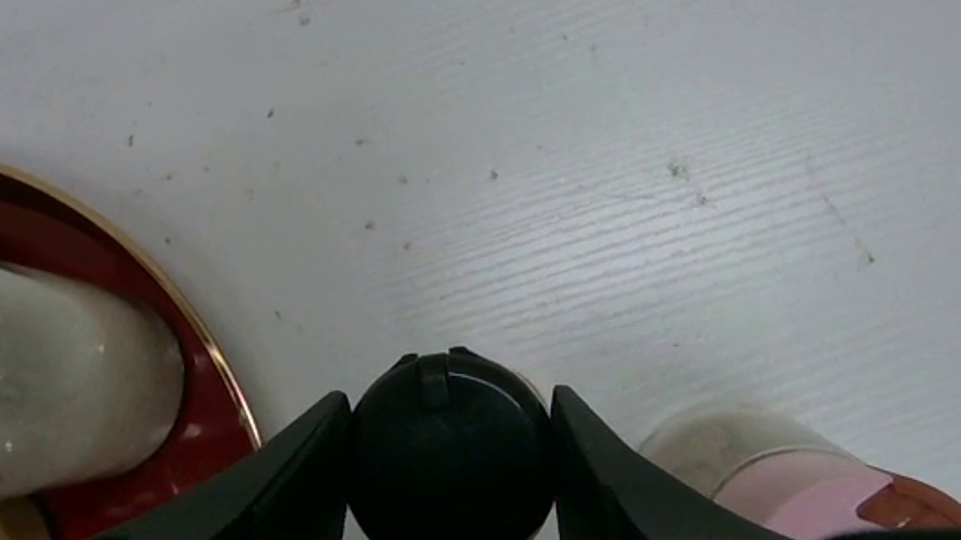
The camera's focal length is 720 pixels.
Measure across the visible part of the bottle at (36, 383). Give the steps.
Real span ~ 5.7 cm
Edge pixels: (36, 272), (36, 489)
Span in the image = 489 - 272 = 217 px
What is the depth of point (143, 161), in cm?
25.6
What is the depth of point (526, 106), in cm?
24.5
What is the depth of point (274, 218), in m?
0.249
